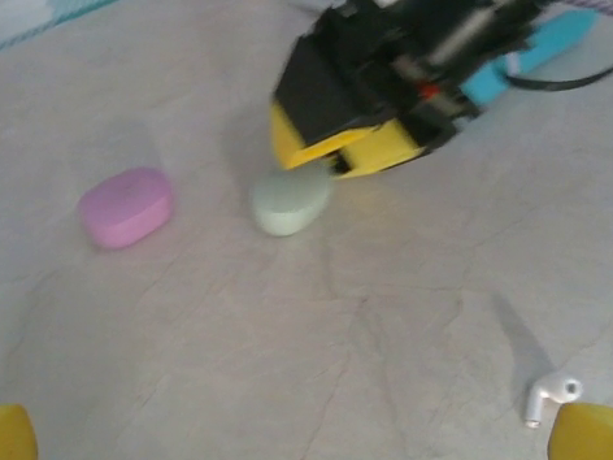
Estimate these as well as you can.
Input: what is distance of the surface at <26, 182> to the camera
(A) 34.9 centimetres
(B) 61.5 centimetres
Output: (A)
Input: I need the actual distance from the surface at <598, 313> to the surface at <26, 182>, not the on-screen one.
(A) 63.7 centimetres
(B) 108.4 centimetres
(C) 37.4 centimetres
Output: (C)
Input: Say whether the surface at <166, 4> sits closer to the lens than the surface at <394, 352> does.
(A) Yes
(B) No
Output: (B)
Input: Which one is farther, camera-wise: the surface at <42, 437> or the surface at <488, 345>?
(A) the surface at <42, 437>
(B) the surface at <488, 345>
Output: (B)
